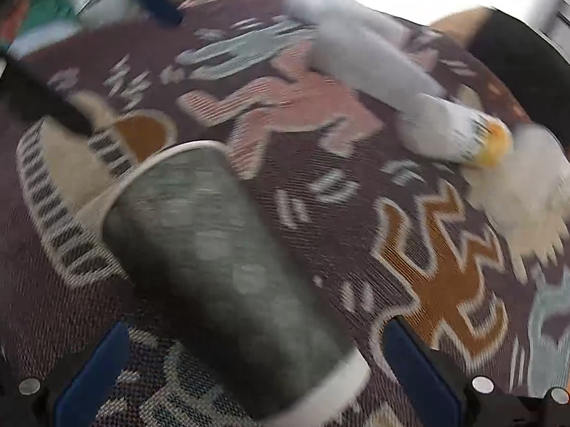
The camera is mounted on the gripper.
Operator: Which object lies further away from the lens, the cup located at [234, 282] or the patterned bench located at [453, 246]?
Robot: the patterned bench
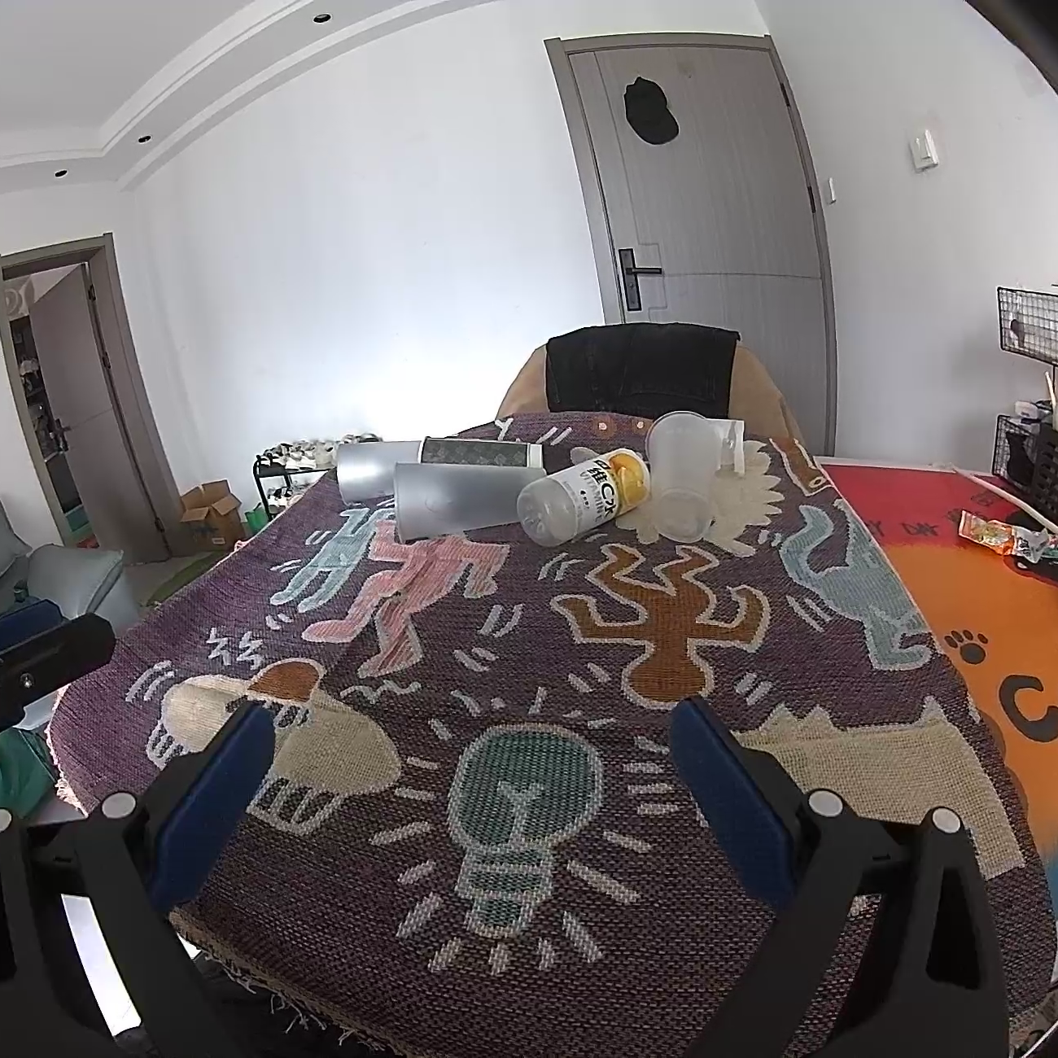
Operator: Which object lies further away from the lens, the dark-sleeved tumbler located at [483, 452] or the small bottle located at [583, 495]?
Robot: the dark-sleeved tumbler
